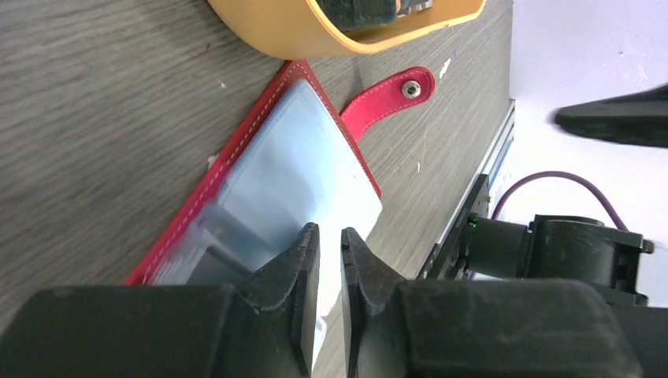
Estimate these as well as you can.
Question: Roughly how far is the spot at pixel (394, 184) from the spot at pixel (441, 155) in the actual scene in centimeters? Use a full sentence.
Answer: The segment joining the spot at pixel (394, 184) and the spot at pixel (441, 155) has a length of 9.5cm.

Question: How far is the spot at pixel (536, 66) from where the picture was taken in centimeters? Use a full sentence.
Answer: The camera depth at the spot at pixel (536, 66) is 51.7cm.

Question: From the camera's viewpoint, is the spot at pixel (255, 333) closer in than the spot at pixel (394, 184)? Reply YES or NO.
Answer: YES

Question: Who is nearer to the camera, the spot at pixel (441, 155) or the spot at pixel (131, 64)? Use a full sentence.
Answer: Looking at the spot at pixel (441, 155) and the spot at pixel (131, 64), what sits nearer the lens is the spot at pixel (131, 64).

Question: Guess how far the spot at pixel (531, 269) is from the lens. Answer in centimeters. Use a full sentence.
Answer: Along the camera's viewing axis, the spot at pixel (531, 269) is 32.5cm out.

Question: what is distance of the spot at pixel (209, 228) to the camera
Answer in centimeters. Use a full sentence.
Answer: The camera sees the spot at pixel (209, 228) at a depth of 11.0cm.

